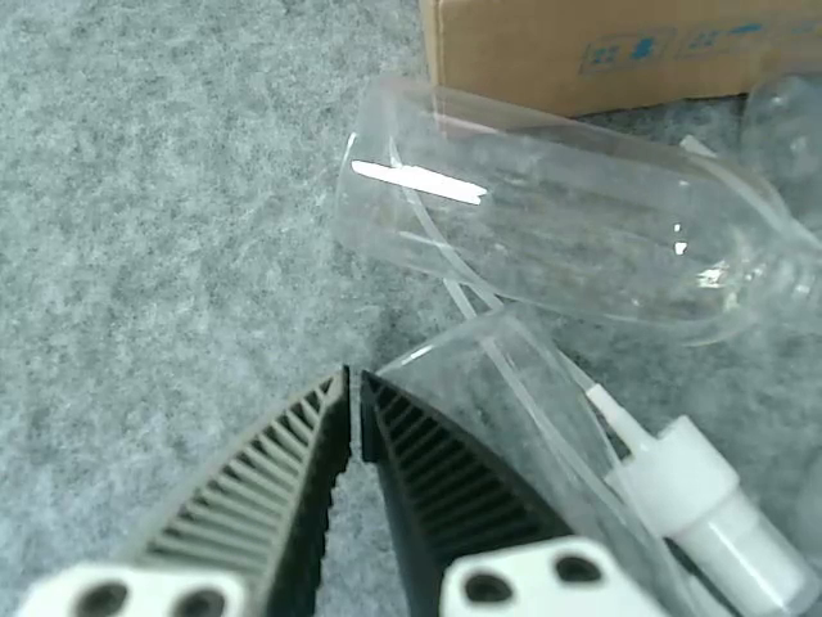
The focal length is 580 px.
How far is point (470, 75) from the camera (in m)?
0.144
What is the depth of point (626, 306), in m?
0.148
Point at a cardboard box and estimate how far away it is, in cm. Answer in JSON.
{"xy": [560, 57], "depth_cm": 13.9}
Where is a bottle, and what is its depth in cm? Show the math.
Position in the image: (569, 217)
Edge pixels: (561, 312), (609, 132)
Apparent size = √((609 − 561)² + (312 − 132)²) = 186 px
Actual size ≈ 5.0 cm
Distance from the camera = focal length × actual size ÷ apparent size = 580 × 5.0 ÷ 186 = 15.6 cm
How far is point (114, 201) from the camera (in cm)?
18.4
